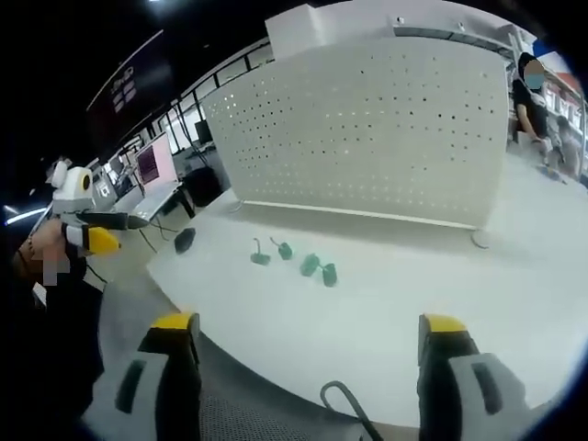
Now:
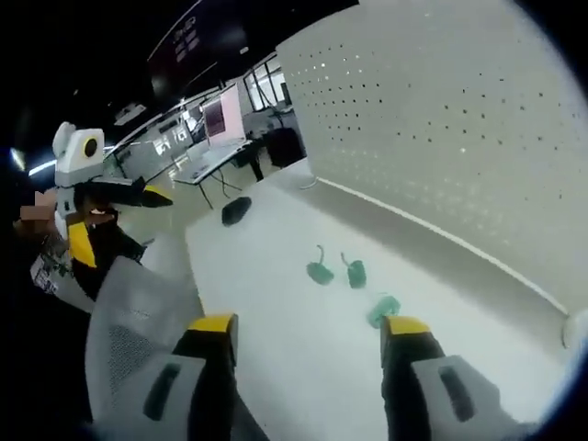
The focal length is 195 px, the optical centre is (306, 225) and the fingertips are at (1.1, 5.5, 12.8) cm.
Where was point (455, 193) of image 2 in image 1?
[363, 182]
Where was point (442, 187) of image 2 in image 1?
[351, 181]
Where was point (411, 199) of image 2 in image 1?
[326, 197]
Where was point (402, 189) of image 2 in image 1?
[317, 191]
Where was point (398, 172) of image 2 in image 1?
[311, 178]
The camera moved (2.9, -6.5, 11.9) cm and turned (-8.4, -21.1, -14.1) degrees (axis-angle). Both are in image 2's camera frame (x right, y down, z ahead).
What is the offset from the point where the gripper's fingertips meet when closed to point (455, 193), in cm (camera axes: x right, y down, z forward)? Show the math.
Match in image 1: (363, 182)
Lens distortion: too large to triangulate
Estimated depth ≈ 21.5 cm
Right of the camera ≈ 21.1 cm
Down from the camera ≈ -4.5 cm
From the fingertips = (right, down, depth) - fingertips = (21.1, -4.5, 21.5) - (1.1, 5.5, 12.8) = (20.0, -10.0, 8.7) cm
Between the fingers? no
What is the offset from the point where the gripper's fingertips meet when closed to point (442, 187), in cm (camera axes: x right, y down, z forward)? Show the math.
Match in image 1: (351, 181)
Lens distortion: too large to triangulate
Estimated depth ≈ 23.1 cm
Right of the camera ≈ 19.8 cm
Down from the camera ≈ -5.5 cm
From the fingertips = (right, down, depth) - fingertips = (19.8, -5.5, 23.1) - (1.1, 5.5, 12.8) = (18.7, -11.0, 10.3) cm
Between the fingers? no
